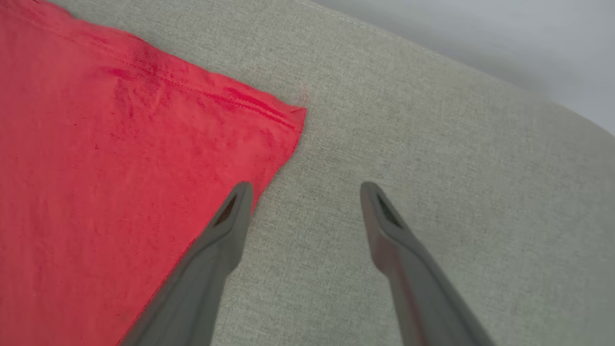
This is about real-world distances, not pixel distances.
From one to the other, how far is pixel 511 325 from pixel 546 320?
0.033 meters

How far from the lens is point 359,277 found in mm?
183

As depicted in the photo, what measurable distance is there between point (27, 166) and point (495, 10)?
1.419ft

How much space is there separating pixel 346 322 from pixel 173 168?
0.499 ft

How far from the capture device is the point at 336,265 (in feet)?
0.594

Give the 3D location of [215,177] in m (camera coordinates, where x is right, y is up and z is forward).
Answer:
(-0.060, -0.002, 0.176)

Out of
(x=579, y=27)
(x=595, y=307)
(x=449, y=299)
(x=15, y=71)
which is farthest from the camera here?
(x=579, y=27)

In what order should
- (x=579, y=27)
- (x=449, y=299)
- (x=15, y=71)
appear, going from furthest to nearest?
(x=579, y=27)
(x=15, y=71)
(x=449, y=299)

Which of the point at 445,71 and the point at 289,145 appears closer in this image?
the point at 289,145

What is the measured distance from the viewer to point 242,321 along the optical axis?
0.561ft

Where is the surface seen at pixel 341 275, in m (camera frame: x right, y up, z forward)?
(0.022, -0.068, 0.181)

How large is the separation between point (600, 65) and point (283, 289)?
416 millimetres

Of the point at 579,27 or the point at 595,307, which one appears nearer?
the point at 595,307

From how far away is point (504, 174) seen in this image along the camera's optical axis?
208 millimetres

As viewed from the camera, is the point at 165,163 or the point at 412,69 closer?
the point at 165,163

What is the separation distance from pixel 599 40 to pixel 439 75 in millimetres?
216

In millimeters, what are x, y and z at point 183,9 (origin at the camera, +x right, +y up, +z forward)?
(-89, 118, 192)

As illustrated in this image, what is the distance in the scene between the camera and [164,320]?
58 mm

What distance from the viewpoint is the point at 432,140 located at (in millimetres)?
201

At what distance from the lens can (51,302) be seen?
0.520 ft

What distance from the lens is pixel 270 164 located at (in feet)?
0.596

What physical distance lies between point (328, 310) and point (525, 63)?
37.9 centimetres

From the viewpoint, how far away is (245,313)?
0.171 m
